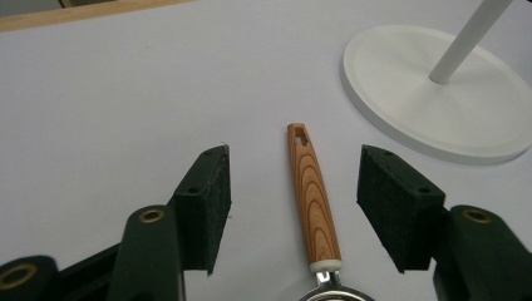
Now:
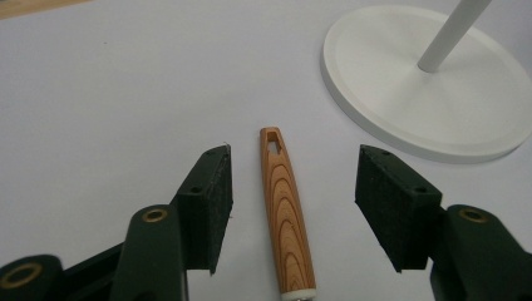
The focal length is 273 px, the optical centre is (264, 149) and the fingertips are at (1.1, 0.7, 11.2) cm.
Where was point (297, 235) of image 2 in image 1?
[325, 213]
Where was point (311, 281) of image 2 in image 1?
[337, 253]
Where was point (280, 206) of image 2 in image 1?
[308, 189]
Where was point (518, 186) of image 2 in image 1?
[525, 187]
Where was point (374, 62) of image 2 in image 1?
[389, 73]
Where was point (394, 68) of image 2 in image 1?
[407, 79]
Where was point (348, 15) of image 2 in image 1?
[365, 33]
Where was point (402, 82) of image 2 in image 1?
[415, 91]
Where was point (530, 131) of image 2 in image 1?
out of view
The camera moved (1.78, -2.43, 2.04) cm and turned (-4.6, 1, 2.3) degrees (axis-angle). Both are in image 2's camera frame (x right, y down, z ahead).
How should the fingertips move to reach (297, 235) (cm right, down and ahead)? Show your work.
Match in image 1: (325, 213)
Lens distortion: small
With the camera's turn undone = (325, 213) rotated by (4.6, -1, -2.3) degrees = (321, 188)
Parallax in y = 188 − 235 = -47 px
Pixels from centre = 188 − 149 = 39 px
Depth = (focal length × move down − pixels from centre × move ahead) / parallax = (273 × (-2.43) − 39 × 2.04) / (-47) = (-663.39 − 79.56) / (-47) = -742.95 / (-47) = 15.8 cm
Right of the camera = (x − centre x) × depth / focal length = (297 − 264) × 15.8 / 273 = 1.9 cm
Down from the camera = (y − centre y) × depth / focal length = (235 − 149) × 15.8 / 273 = 5.0 cm
Offset = (right, down, depth) − fingertips = (1.9, 5.0, 15.8) − (1.1, 0.7, 11.2) = (0.8, 4.3, 4.6) cm
Between the fingers? no
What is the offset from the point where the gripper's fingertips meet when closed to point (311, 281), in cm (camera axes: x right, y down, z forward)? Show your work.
Match in image 1: (337, 253)
Lens distortion: small
With the camera's turn undone = (337, 253) rotated by (4.6, -1, -2.3) degrees = (334, 225)
Parallax in y = 225 − 281 = -56 px
Pixels from centre = 225 − 149 = 76 px
Depth = (focal length × move down − pixels from centre × move ahead) / parallax = (273 × (-2.43) − 76 × 2.04) / (-56) = (-663.39 − 155.04) / (-56) = -818.43 / (-56) = 14.6 cm
Right of the camera = (x − centre x) × depth / focal length = (311 − 264) × 14.6 / 273 = 2.5 cm
Down from the camera = (y − centre y) × depth / focal length = (281 − 149) × 14.6 / 273 = 7.1 cm
Offset = (right, down, depth) − fingertips = (2.5, 7.1, 14.6) − (1.1, 0.7, 11.2) = (1.4, 6.4, 3.4) cm
Between the fingers? no
